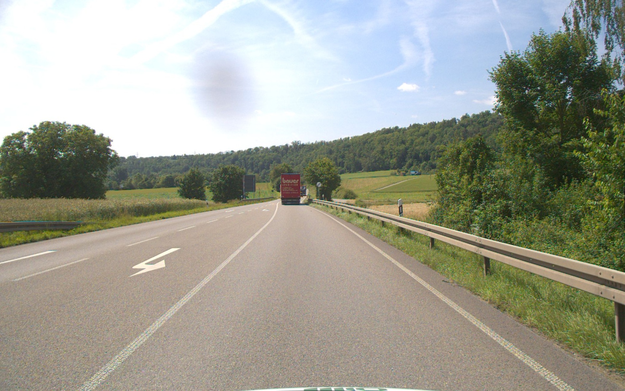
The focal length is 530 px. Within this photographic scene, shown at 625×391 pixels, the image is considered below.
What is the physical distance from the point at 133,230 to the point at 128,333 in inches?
695

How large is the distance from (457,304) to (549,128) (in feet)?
77.4

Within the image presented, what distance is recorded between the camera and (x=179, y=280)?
9167mm

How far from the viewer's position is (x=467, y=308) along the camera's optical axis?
7.13 metres

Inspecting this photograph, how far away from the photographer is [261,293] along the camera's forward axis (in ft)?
26.8

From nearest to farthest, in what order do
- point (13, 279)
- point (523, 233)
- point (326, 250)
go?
1. point (13, 279)
2. point (326, 250)
3. point (523, 233)

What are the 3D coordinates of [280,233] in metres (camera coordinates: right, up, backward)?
(-1.38, -1.46, -19.51)

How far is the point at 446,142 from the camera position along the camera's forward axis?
82.0ft

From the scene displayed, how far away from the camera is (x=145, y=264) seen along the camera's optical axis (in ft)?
37.0

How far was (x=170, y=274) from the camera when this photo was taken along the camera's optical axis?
10.0 metres

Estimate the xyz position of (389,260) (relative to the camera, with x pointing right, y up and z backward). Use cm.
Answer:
(168, -151, -1224)

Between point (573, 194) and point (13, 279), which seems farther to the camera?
point (573, 194)

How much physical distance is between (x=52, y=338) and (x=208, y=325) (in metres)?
1.65

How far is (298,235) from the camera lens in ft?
61.9

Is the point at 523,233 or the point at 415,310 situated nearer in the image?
the point at 415,310

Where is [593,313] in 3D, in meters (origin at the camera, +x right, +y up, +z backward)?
(3.14, -1.31, -5.99)

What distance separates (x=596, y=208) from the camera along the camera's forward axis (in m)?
13.0

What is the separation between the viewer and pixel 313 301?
7.56 metres

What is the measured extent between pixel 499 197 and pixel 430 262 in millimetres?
10204

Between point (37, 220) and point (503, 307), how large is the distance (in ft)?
71.0

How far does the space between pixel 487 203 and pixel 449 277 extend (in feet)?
40.2

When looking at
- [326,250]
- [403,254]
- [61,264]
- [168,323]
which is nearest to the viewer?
[168,323]

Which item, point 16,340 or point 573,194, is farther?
point 573,194
